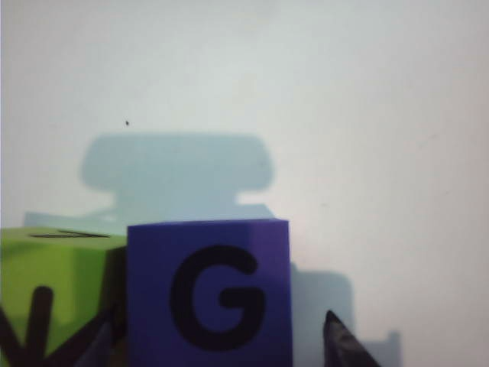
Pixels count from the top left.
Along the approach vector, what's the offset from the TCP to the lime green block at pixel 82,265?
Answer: 15 millimeters
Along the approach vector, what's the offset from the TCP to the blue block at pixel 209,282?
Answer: 6 millimeters
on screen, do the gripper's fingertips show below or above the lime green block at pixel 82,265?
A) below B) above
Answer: A
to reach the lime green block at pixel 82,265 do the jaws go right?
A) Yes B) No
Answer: B
